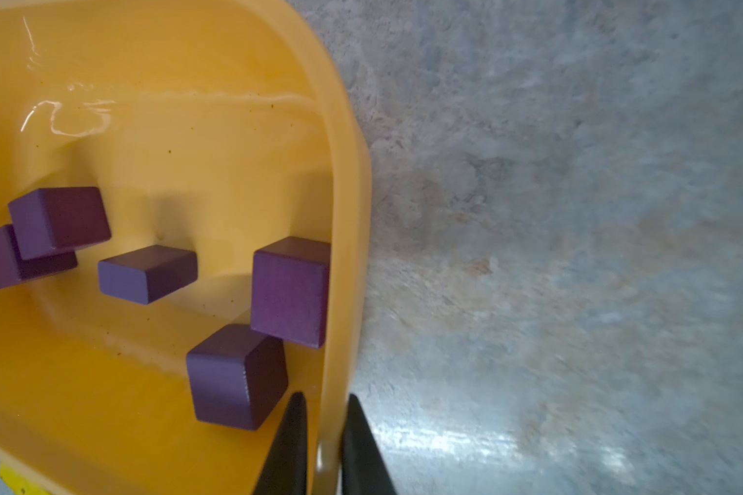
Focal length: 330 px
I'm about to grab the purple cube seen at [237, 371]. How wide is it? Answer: About 4cm
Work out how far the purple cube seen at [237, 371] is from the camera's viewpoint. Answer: About 12cm
